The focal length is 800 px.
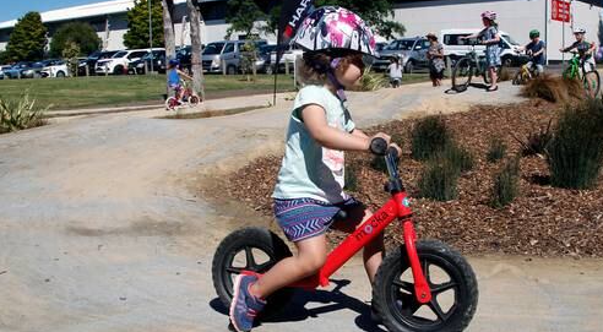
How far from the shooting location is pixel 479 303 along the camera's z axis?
462cm

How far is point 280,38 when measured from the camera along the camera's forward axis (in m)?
8.81

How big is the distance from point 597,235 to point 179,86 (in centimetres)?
1364

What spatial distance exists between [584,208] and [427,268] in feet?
9.50

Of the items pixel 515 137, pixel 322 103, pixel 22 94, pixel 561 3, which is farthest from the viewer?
pixel 561 3

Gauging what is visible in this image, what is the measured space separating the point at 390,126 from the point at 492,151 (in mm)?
3007

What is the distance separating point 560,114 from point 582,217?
2879mm

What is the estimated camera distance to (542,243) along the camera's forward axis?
5758 mm

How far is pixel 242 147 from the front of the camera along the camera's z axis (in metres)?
9.68

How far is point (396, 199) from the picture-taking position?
3891 mm

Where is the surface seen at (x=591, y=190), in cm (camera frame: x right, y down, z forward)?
(252, 21, 683)

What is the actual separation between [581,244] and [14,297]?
151 inches

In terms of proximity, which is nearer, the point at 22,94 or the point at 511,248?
the point at 511,248

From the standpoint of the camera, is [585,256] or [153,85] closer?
[585,256]

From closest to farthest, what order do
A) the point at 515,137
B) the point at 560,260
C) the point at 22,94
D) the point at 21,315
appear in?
the point at 21,315 < the point at 560,260 < the point at 515,137 < the point at 22,94

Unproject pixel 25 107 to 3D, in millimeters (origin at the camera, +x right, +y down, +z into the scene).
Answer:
(-4575, -976, 13343)

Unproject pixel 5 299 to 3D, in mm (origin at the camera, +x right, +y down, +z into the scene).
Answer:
(-1764, 796, 4830)

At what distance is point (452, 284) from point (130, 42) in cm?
7426

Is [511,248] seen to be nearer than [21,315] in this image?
No

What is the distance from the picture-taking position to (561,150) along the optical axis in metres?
6.92

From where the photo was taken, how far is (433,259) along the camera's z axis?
3.86 meters

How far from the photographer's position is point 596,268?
524cm

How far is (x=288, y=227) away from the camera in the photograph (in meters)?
3.96
